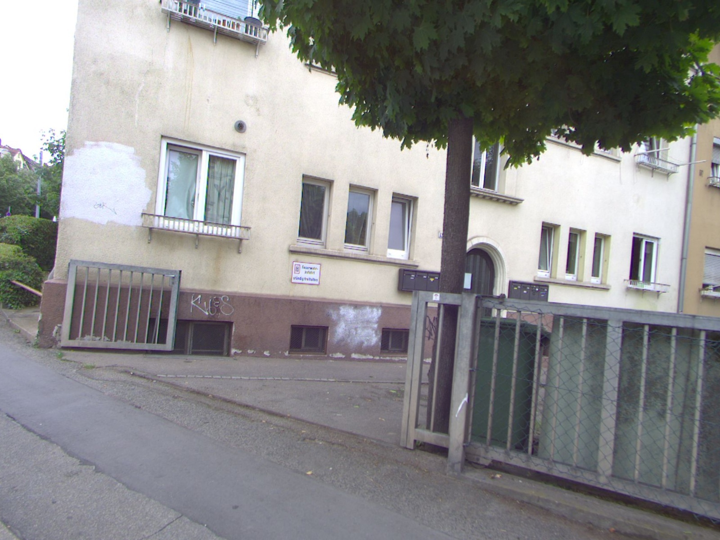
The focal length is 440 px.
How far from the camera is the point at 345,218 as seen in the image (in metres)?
7.63

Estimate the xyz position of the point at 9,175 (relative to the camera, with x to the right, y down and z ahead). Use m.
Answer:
(-49.54, -12.85, 62.45)

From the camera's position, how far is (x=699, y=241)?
480 inches

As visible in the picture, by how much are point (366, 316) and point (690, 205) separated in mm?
9861

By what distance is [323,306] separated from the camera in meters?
7.39

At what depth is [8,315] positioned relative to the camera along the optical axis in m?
6.83

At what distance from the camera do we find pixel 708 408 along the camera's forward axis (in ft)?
8.77

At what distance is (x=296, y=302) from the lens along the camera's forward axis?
7162mm

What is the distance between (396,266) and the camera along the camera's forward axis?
8081 millimetres

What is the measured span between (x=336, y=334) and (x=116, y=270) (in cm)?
344

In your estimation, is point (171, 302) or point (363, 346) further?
point (363, 346)

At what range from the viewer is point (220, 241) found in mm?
6747

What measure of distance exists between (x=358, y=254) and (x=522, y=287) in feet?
12.5

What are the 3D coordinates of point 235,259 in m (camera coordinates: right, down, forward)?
(-1.93, -0.15, 6.85)

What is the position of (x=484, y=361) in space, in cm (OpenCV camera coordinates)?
(95, 67, 340)

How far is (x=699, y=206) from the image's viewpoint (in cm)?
1221

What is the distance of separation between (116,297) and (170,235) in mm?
1109

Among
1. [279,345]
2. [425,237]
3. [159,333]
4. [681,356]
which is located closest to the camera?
[681,356]

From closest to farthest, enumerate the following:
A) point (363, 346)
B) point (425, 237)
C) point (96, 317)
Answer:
point (96, 317), point (363, 346), point (425, 237)

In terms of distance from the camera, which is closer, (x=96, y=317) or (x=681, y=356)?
(x=681, y=356)

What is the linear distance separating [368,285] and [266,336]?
2.01m

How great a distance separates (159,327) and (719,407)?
621 cm

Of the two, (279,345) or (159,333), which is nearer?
(159,333)
